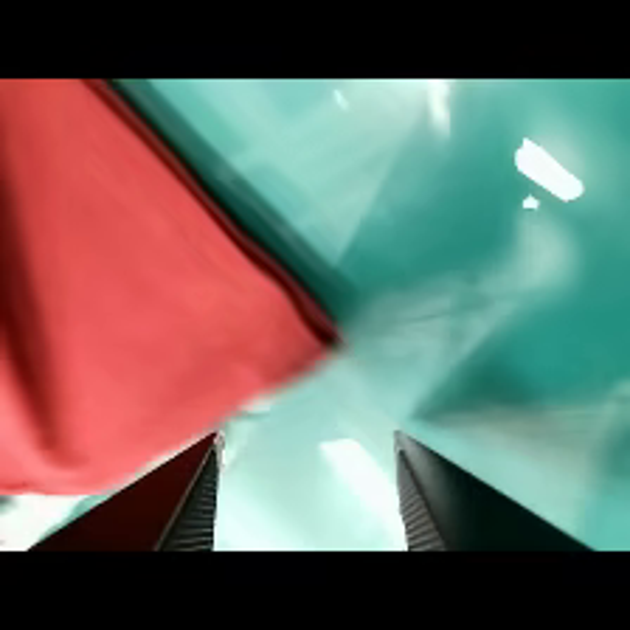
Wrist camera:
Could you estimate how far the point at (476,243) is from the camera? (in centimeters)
Depth: 12.6 centimeters.

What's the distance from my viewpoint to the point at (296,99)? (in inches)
Estimated at 4.9 inches.

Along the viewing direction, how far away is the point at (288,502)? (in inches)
That's 9.2 inches.

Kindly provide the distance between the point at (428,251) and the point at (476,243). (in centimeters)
approx 1.0 centimeters

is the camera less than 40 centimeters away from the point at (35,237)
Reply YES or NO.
YES

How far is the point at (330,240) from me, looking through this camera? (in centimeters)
14.3 centimeters, roughly.

